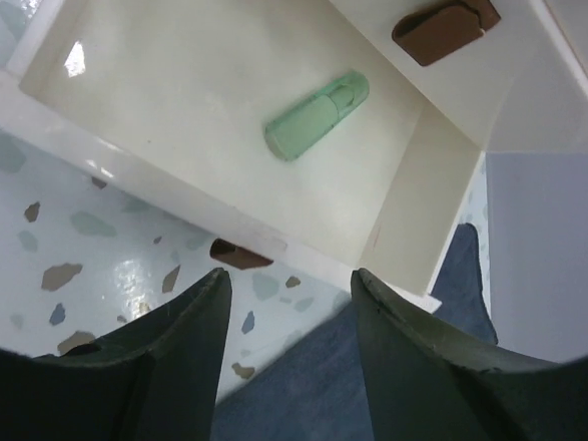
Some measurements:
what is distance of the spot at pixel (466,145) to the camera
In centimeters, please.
27.4 centimeters.
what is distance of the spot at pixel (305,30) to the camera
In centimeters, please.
26.1 centimeters.
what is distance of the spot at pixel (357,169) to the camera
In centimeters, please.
30.1 centimeters.
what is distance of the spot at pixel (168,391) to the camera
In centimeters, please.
7.6 centimeters.
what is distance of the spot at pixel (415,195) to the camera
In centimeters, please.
29.4 centimeters.
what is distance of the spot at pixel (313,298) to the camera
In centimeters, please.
29.8 centimeters.
